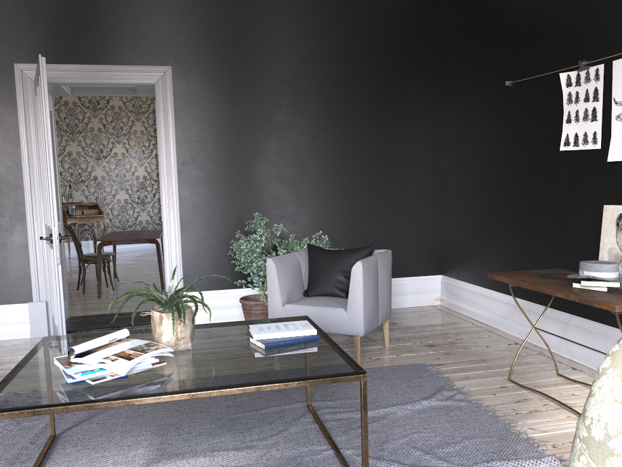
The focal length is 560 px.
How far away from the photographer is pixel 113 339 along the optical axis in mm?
2408

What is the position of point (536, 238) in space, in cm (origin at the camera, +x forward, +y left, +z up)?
(454, -182, -4)

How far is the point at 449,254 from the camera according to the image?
603cm

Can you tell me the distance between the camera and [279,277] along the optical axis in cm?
427

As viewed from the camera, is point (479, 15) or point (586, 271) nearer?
point (586, 271)

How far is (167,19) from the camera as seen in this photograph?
5417 mm

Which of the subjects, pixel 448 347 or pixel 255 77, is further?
pixel 255 77

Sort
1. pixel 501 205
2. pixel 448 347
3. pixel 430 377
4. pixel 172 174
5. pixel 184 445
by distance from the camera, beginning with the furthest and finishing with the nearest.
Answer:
1. pixel 172 174
2. pixel 501 205
3. pixel 448 347
4. pixel 430 377
5. pixel 184 445

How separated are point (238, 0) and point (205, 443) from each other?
429 cm

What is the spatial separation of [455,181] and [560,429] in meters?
3.28

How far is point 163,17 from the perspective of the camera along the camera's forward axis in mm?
5410

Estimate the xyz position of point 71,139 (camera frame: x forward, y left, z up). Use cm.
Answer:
(1257, 533, 208)

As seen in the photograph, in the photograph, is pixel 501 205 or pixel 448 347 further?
pixel 501 205

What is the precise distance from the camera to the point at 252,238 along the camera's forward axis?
4.84 m

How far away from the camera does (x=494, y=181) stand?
5106mm

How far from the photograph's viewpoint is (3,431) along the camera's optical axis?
3102 millimetres

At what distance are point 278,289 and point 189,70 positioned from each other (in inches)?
100.0

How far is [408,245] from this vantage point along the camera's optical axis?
20.1ft

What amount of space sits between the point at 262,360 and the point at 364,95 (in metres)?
4.06

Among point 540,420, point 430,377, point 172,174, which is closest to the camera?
point 540,420

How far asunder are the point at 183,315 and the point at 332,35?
13.6 feet

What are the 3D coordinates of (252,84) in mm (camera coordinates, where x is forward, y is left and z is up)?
(5635, 587, 1479)

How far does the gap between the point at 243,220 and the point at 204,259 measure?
554 millimetres
